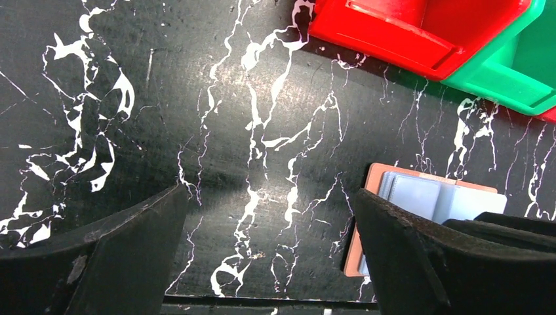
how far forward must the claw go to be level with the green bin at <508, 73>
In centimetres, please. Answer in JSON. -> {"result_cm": 11.2}
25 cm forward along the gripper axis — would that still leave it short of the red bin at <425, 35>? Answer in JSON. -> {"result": false}
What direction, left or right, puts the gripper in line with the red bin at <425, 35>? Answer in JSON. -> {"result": "right"}
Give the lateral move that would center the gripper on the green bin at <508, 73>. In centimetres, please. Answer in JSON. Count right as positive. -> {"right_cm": 18.9}
